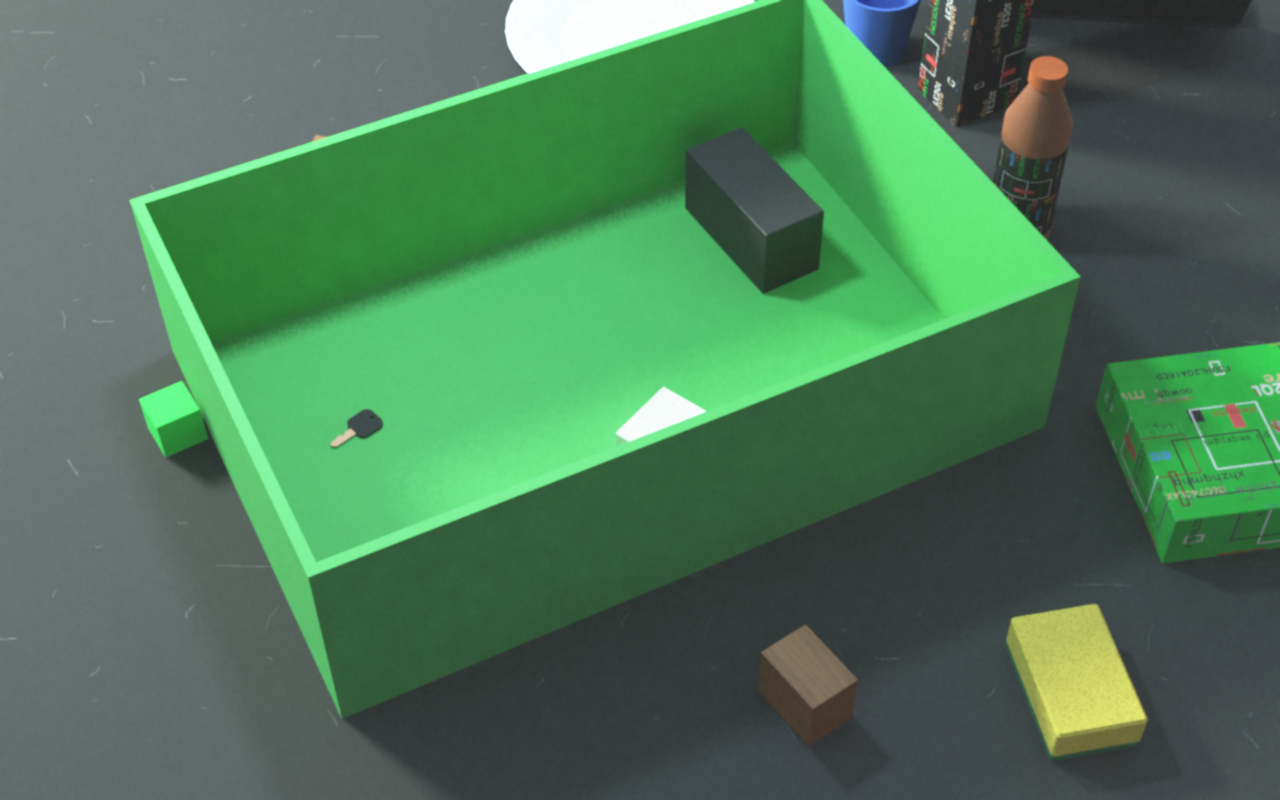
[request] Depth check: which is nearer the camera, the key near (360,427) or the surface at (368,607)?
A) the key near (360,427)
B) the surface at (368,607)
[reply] B
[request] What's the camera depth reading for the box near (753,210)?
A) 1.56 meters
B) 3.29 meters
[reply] A
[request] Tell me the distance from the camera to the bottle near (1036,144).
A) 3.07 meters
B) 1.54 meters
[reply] B
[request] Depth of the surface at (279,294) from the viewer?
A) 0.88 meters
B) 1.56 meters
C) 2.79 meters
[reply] B
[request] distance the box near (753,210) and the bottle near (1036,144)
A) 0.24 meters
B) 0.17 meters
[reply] A
